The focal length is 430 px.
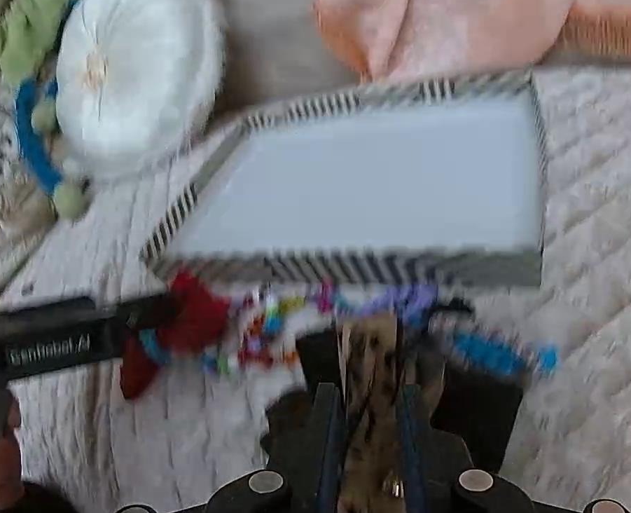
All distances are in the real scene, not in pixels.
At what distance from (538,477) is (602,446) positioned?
3.5 centimetres

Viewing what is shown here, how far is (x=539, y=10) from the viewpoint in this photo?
358mm

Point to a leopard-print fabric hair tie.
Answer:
[363, 373]

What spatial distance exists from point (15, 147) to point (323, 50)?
1.925 ft

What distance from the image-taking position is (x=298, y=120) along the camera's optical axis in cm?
47.7

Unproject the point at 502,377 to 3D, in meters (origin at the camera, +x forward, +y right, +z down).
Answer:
(0.178, 0.085, 0.055)

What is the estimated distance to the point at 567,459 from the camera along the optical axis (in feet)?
0.511

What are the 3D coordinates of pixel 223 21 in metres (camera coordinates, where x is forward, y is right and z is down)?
(0.555, -0.140, -0.343)

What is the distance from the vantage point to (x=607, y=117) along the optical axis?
1.044 feet

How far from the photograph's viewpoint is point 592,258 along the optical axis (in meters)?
0.229

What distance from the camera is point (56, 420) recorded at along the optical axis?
12.74 inches

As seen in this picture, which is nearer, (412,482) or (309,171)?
(412,482)

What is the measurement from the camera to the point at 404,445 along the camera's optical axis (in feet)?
0.299

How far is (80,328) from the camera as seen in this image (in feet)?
0.502

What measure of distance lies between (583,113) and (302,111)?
29.6 cm

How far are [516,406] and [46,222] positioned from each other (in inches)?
30.86

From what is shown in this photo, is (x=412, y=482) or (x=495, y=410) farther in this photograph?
(x=495, y=410)

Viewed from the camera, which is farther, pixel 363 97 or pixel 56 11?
pixel 56 11
